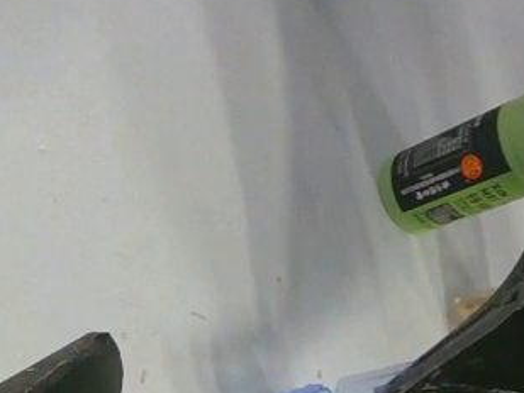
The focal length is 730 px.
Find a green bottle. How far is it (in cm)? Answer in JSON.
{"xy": [497, 158], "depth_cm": 36.6}
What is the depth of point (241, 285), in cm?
32.8
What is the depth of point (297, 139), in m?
0.381
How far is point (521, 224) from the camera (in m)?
0.530
